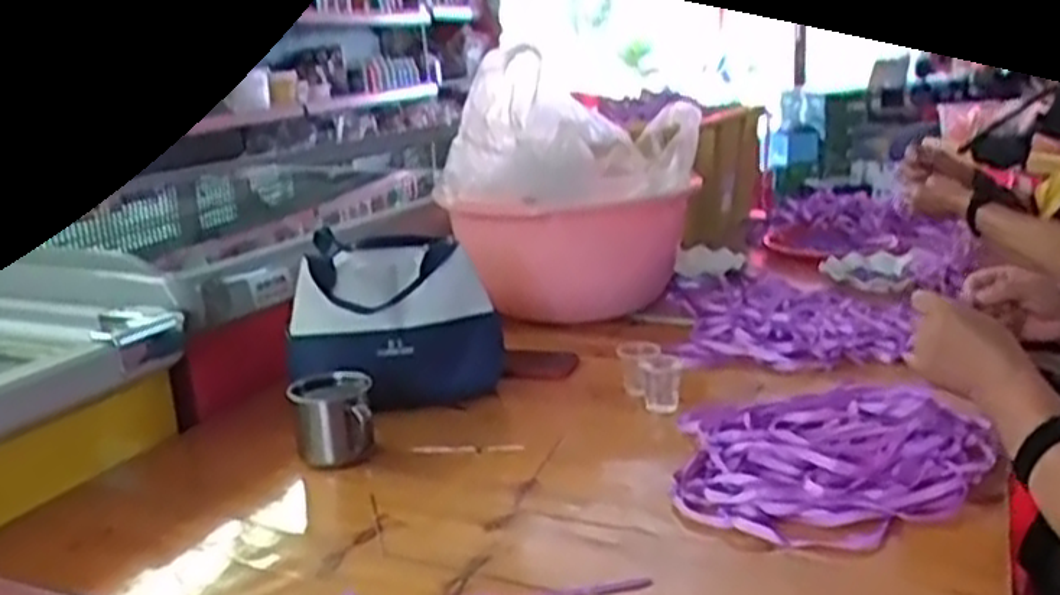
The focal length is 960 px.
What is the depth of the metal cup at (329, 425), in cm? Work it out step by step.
Edge pixels: (331, 371), (330, 468)
Real size ≈ 10.2 cm
Apparent size = sqrt((331 - 330)^2 + (468 - 371)^2) = 97 px
Distance = focal length * real size / apparent size = 960 * 10.2 / 97 = 100.9 cm
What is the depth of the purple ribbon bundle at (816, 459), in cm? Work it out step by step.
Edge pixels: (679, 469), (995, 467)
Real size ≈ 31.5 cm
Apparent size = sqrt((995 - 679)^2 + (469 - 467)^2) = 316 px
Distance = focal length * real size / apparent size = 960 * 31.5 / 316 = 95.7 cm
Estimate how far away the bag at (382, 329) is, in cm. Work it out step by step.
Edge pixels: (286, 329), (502, 329)
Real size ≈ 26.1 cm
Apparent size = 502 - 286 = 216 px
Distance = focal length * real size / apparent size = 960 * 26.1 / 216 = 116.0 cm
